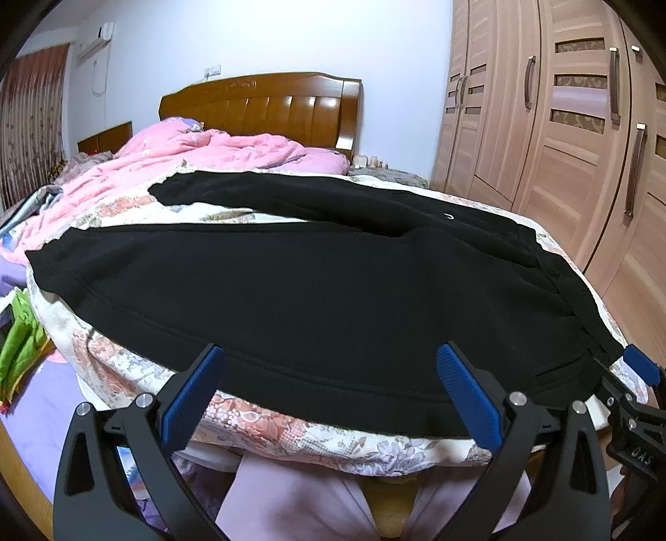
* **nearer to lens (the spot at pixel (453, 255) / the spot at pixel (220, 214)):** The spot at pixel (453, 255).
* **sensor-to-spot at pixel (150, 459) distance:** 4 cm.
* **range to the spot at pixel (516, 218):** 53 cm.
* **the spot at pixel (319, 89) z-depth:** 147 cm.
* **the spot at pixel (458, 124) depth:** 118 cm.
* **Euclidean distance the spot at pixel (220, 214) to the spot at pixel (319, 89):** 163 cm.
